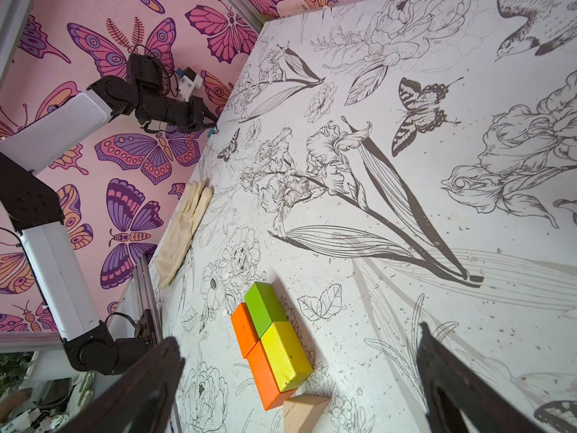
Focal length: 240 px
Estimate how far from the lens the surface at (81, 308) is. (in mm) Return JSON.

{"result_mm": 453}

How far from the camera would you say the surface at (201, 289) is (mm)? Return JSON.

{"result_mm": 486}

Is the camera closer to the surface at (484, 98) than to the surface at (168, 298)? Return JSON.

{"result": true}

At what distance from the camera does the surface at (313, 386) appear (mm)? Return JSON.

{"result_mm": 268}

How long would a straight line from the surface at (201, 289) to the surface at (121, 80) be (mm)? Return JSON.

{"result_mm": 420}

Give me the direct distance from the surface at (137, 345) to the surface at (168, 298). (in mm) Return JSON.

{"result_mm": 99}

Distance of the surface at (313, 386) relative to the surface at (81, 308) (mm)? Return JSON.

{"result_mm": 440}

